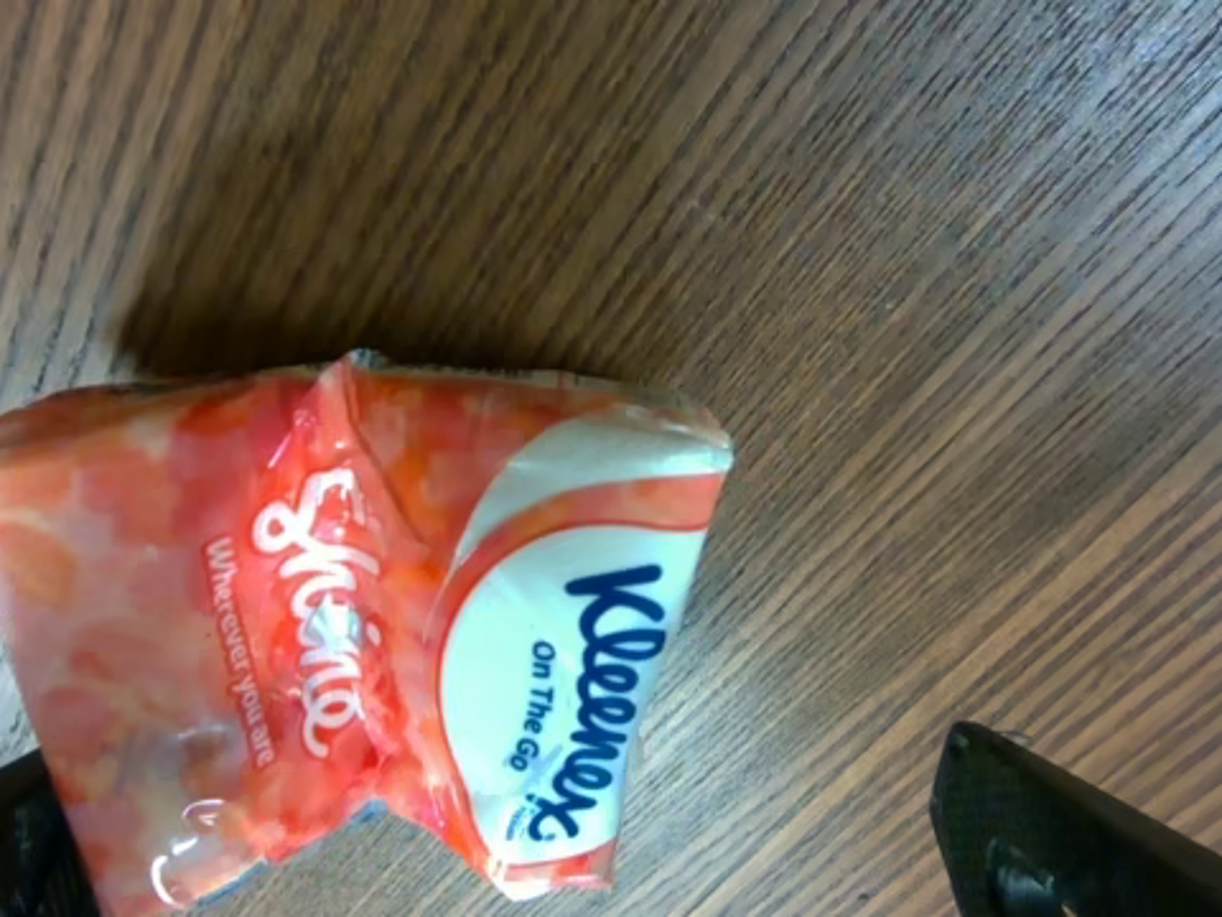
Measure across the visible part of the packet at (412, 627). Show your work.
True size ≈ 6.0 cm
Edges: (6, 646), (678, 615)
Size in the image = √((678 - 6)² + (646 - 615)²) = 673 px
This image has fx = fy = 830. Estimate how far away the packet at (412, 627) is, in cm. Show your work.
Depth = focal length × true size / size in the image = 830 × 6.0 / 673 = 7.4 cm
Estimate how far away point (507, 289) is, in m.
0.095
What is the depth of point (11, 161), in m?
0.087
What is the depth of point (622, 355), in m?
0.099
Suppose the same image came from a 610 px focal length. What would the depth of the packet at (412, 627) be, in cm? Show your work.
Depth = focal length × true size / size in the image = 610 × 6.0 / 673 = 5.4 cm
